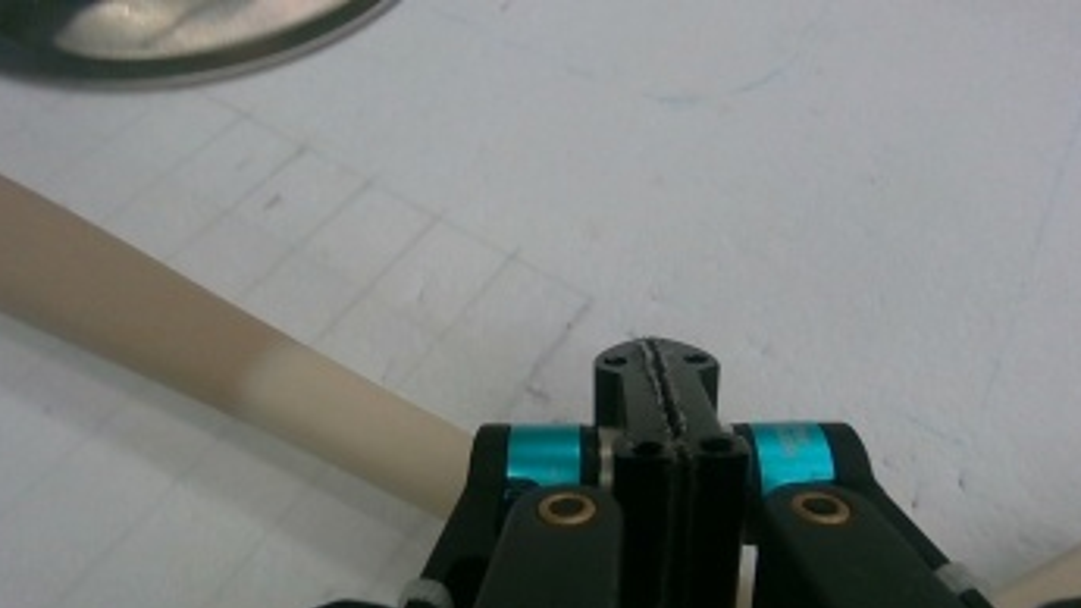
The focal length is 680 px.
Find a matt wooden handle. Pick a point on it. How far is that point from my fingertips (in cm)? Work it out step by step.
Where the fingertips would meet: at (633, 414), depth ≈ 11.2 cm
Matt wooden handle: at (10, 249), depth ≈ 12.8 cm
Forward = object depth − fingertip depth = 12.8 − 11.2 = 1.6 cm
Right of the fingertips ≈ -11.6 cm
Down from the fingertips ≈ -3.0 cm
Straight-line distance = √(forward² + right² + down²) = √(1.6² + (-11.6)² + (-3.0)²) = 12.1 cm
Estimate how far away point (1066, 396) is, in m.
0.131
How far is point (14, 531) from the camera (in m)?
0.111
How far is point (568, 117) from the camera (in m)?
0.165
